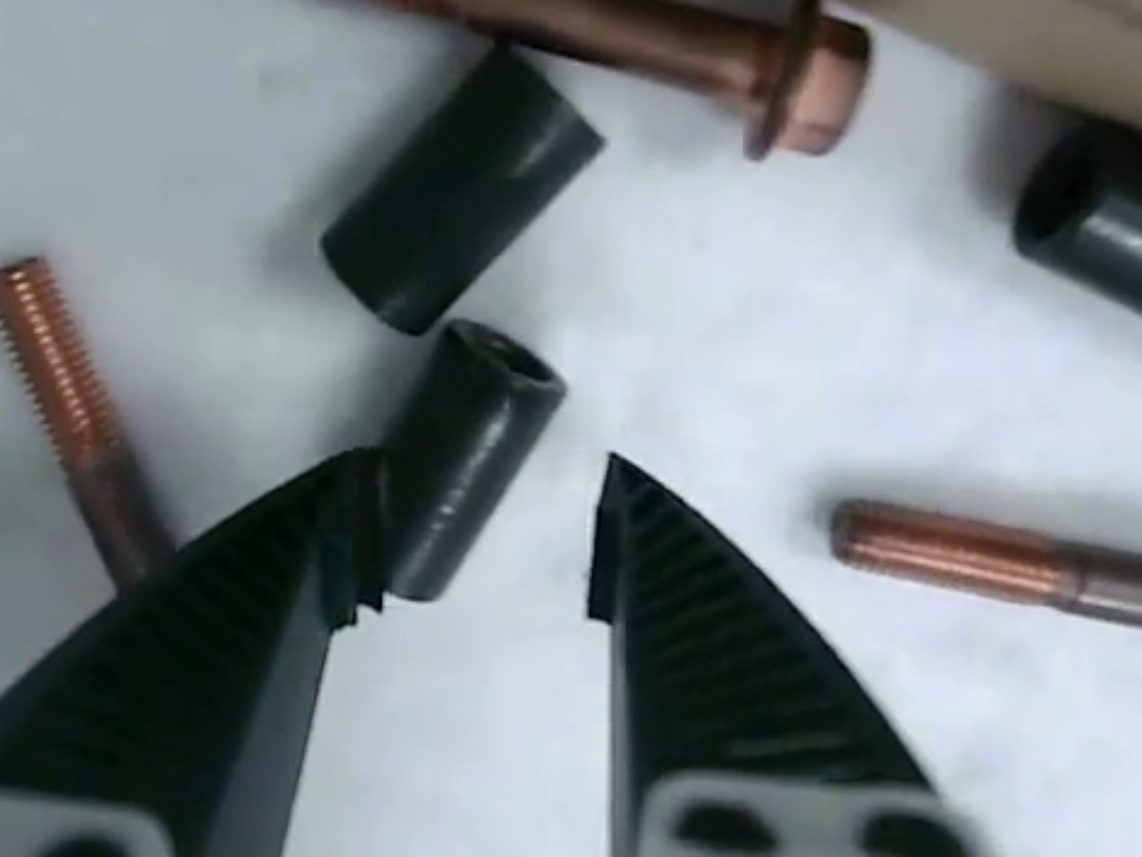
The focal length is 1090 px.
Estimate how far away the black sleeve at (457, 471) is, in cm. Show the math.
True span ≈ 1.7 cm
Opposite edges: (389, 430), (502, 498)
Apparent span = √((502 − 389)² + (498 − 430)²) = 132 px
Depth = focal length × true span / apparent span = 1090 × 1.7 / 132 = 14.0 cm
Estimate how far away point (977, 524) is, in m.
0.147
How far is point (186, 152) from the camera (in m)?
0.146
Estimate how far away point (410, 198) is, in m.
0.130
